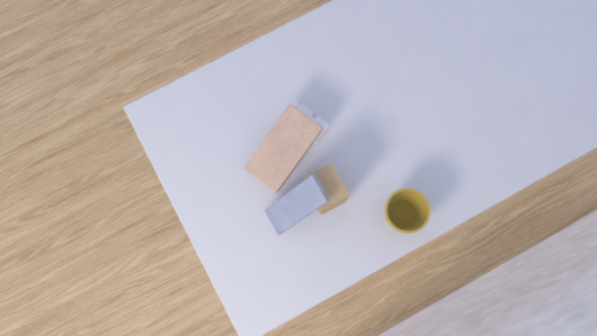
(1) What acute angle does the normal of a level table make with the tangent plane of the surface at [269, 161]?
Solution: 74°
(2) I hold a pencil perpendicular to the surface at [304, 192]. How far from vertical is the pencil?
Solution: 47°
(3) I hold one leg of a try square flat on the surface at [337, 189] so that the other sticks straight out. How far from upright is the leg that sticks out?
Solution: 0°
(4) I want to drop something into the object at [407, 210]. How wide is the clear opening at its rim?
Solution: 3.0 inches
